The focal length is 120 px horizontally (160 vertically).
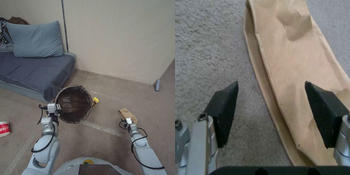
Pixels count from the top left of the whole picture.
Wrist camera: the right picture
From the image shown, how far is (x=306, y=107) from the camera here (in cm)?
16.3

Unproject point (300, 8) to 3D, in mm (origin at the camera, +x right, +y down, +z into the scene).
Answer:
(59, -91, 182)

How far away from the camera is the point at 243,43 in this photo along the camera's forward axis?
175 mm

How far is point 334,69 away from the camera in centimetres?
19.2

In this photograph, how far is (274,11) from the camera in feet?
0.57

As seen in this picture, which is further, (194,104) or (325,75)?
(325,75)

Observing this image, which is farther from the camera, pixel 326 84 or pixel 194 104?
pixel 326 84

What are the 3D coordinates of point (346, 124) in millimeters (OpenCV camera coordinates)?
(55, 18, 78)

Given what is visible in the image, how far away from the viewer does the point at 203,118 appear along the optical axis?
0.257ft

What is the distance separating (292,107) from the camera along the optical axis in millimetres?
156

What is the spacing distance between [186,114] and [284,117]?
0.11m

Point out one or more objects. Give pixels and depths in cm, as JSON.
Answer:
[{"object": "tan paper bag", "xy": [295, 65], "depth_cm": 17.4}]

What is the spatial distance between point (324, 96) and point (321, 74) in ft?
0.31

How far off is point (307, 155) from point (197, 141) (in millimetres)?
126

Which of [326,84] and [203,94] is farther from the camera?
[326,84]

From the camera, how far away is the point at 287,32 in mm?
179

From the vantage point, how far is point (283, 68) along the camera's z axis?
0.544ft

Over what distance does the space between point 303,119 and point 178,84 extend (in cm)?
15.3
